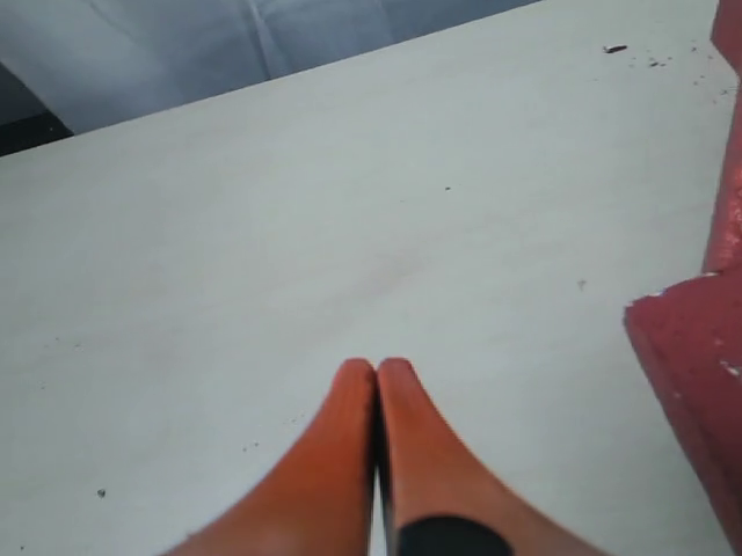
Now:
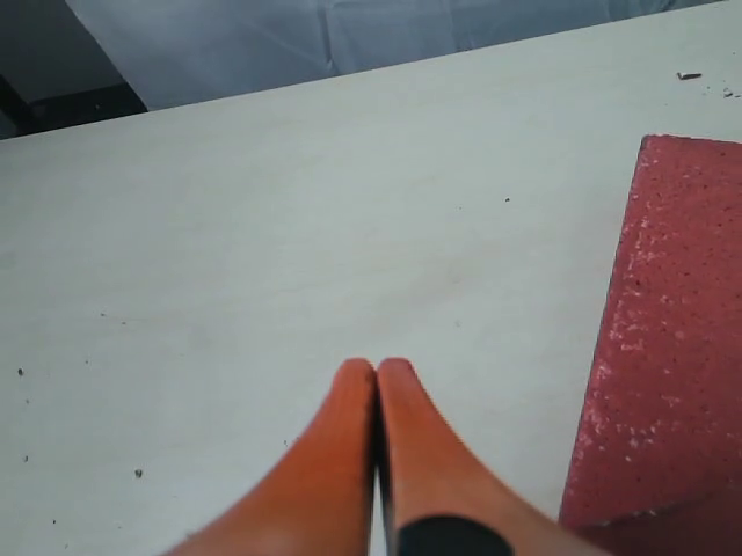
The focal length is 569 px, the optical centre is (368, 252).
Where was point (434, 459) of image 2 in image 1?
on the gripper
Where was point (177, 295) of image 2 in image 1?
[125, 318]
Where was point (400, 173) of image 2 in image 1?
[341, 171]
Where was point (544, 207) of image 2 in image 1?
[484, 193]
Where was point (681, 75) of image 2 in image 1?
[607, 49]
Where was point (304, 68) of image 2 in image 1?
[241, 74]
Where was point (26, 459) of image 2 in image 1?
out of view
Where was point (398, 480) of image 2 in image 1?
on the gripper
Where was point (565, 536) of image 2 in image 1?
on the gripper
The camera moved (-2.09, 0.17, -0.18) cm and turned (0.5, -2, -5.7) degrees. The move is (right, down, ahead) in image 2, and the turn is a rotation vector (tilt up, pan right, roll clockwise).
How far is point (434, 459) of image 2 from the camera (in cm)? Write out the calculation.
Match in image 1: it moves with the camera, so can't triangulate
Estimated depth ≈ 7.9 cm
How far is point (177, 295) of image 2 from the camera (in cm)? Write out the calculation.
Match in image 1: (125, 318)
Lens distortion: small
Without the rotation = (125, 318) rotated by (-0.5, 2, 5.7) degrees = (142, 299)
Disparity in x = 142 - 177 = -35 px
Pixels from centre = 142 - 368 = -226 px
Depth = (focal length × move right - pixels from centre × move ahead) / disparity = (569 × (-2.09) - (-226) × (-0.18)) / (-35) = (-1189.21 - 40.68) / (-35) = -1229.89 / (-35) = 35.1 cm
